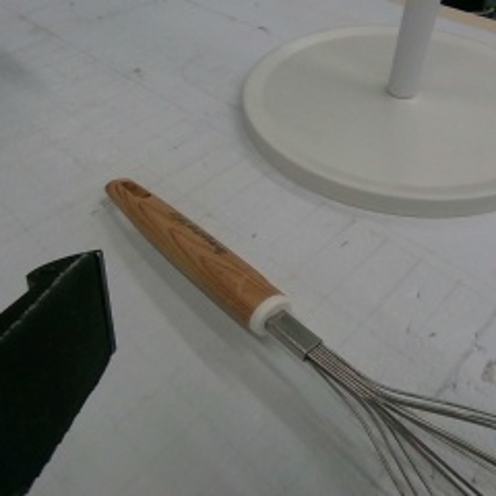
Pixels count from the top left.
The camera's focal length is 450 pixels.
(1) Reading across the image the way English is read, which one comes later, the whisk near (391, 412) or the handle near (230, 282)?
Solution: the whisk
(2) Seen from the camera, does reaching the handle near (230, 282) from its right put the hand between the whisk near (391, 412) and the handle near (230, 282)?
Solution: yes
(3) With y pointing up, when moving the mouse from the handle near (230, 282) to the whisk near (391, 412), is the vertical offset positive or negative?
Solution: negative
